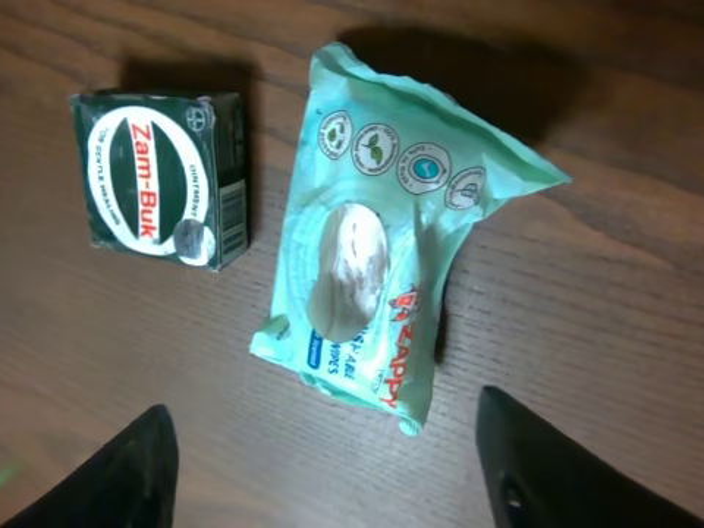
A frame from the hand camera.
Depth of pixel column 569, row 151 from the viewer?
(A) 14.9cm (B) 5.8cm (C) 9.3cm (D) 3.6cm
(A) 14.9cm

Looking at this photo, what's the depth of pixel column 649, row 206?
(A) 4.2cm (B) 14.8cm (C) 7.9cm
(B) 14.8cm

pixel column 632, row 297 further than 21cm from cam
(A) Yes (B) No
(B) No

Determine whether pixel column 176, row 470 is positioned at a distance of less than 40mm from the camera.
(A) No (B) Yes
(A) No

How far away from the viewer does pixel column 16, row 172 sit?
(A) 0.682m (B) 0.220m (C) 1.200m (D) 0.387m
(B) 0.220m

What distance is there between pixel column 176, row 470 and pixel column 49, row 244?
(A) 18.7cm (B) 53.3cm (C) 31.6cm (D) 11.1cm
(A) 18.7cm

